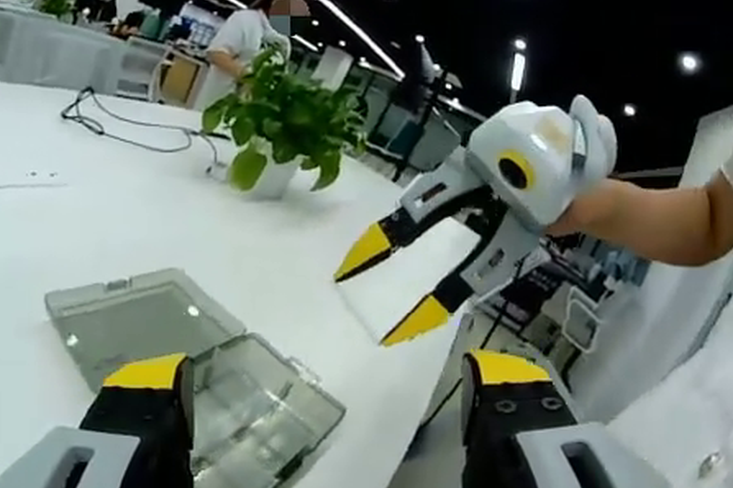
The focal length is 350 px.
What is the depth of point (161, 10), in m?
2.936
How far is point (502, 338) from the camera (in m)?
2.509
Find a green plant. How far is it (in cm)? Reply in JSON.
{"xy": [307, 122], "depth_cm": 66.4}
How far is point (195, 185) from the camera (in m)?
0.651
